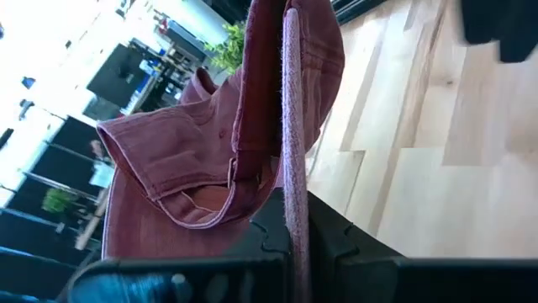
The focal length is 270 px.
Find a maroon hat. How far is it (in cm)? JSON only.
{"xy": [193, 151], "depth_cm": 18.8}
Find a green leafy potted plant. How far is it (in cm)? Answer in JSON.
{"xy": [227, 59], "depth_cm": 53.2}
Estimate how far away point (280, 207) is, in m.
0.087
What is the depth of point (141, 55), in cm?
321.5
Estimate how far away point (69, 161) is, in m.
3.335
